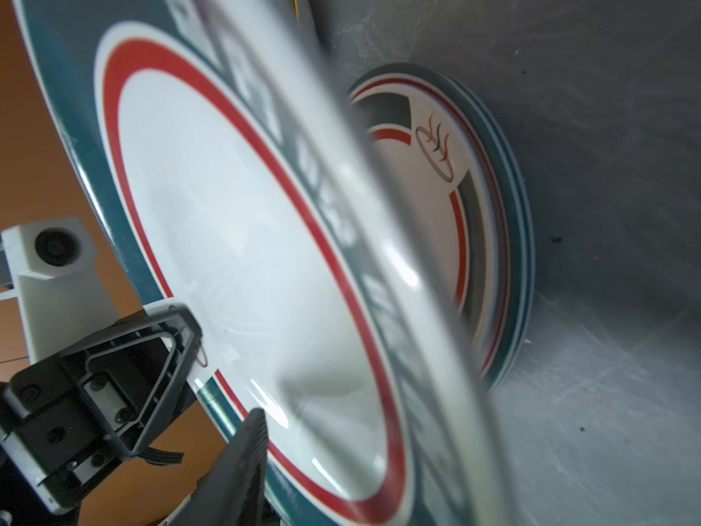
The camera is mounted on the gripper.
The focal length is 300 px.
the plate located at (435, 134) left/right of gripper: right
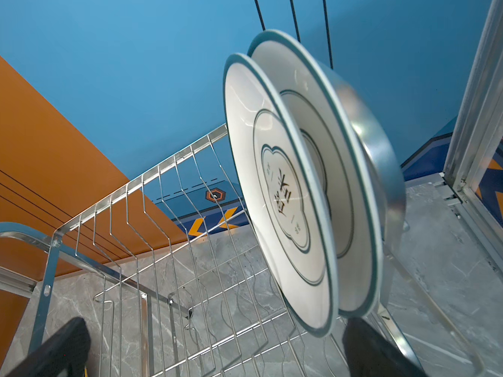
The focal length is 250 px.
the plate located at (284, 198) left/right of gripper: right
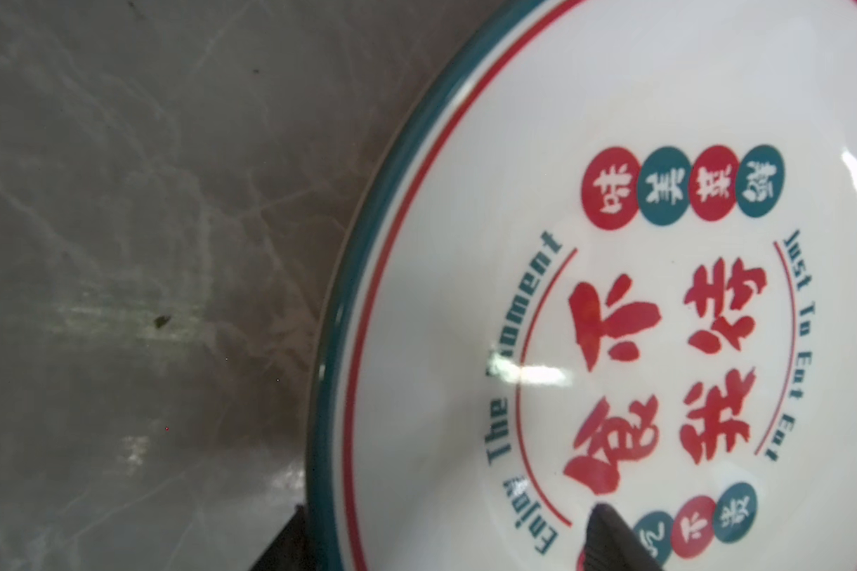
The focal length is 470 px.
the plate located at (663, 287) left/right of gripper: right
